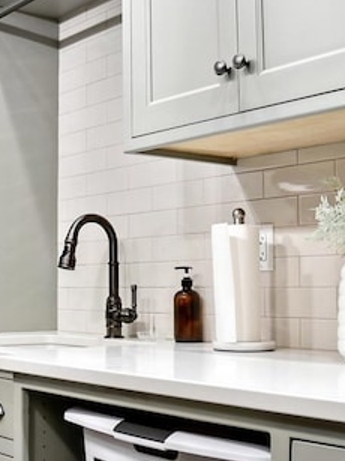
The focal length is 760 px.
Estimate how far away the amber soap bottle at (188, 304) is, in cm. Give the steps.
Edges: (188, 266), (188, 343)
True size ~ 22.2 cm
Size in pixels = 343 - 266 = 77 px
Depth = focal length * true size / size in pixels = 760 * 22.2 / 77 = 219.1 cm
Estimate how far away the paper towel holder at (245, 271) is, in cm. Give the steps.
Edges: (241, 207), (244, 351)
True size ~ 35.6 cm
Size in pixels = sqrt((244 - 241)**2 + (351 - 207)**2) = 144 px
Depth = focal length * true size / size in pixels = 760 * 35.6 / 144 = 187.9 cm
